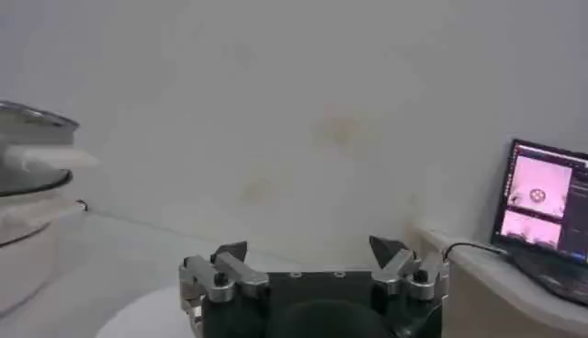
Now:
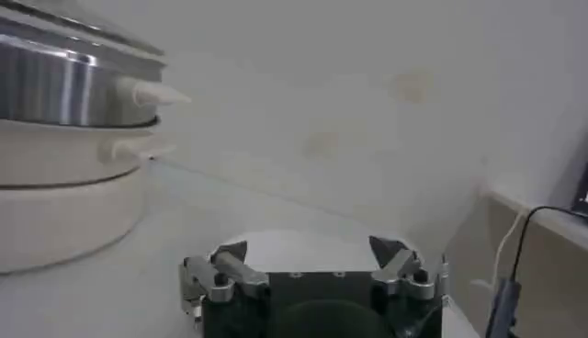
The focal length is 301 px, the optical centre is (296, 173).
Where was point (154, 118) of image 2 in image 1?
[66, 175]
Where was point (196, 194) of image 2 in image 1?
[125, 245]
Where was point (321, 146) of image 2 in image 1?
[256, 191]
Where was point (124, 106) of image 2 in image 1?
[18, 171]
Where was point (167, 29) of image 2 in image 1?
[102, 82]
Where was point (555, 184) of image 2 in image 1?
[476, 218]
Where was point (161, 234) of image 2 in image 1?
[70, 295]
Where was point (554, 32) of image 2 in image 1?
[456, 85]
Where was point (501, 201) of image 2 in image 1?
[427, 238]
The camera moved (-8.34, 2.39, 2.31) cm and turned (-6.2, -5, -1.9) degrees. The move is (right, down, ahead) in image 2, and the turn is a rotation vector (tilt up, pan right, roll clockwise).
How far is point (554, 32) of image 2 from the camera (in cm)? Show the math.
In image 1: (456, 85)
Lens distortion: small
With the camera's turn undone = (456, 85) rotated by (6.2, 5, 1.9) degrees = (502, 49)
Parallax in x = 502 − 554 = -52 px
Pixels from centre = 502 − 296 = 206 px
Depth = (focal length × move right − pixels from centre × move ahead) ÷ parallax = (301 × (-8.34) − 206 × 2.31) ÷ (-52) = (-2510.34 − 475.86) ÷ (-52) = -2986.2 ÷ (-52) = 57.4 cm
